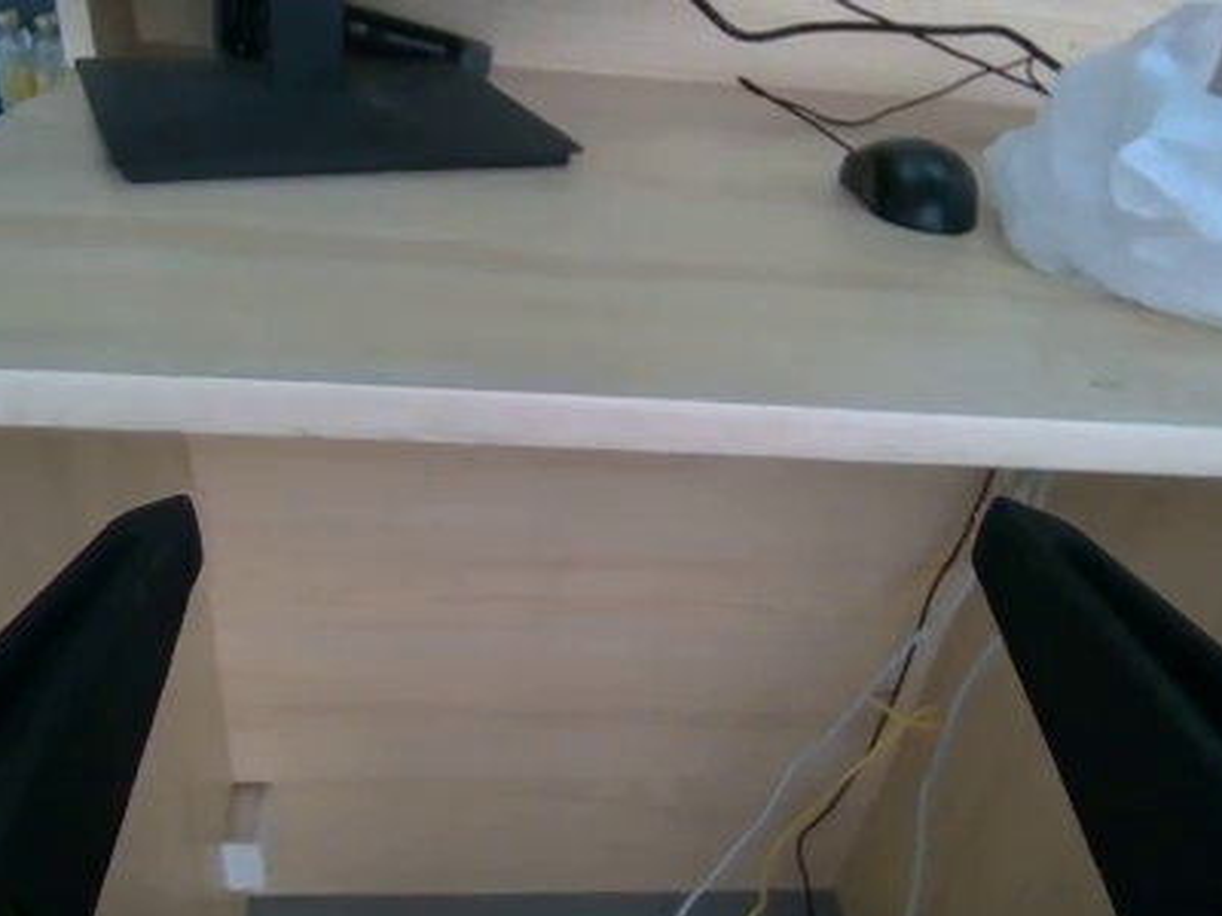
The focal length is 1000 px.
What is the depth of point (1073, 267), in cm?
43.3
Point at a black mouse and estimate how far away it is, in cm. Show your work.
Pixel: (905, 172)
Opposite edges: (841, 169), (975, 196)
Apparent span = sqrt((975 - 841)^2 + (196 - 169)^2) = 137 px
Real span: about 7.0 cm
Distance from the camera = focal length * real span / apparent span = 1000 * 7.0 / 137 = 51.1 cm
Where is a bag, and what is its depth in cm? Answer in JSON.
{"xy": [1171, 199], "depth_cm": 36.0}
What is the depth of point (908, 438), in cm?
32.7
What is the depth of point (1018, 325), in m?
0.393
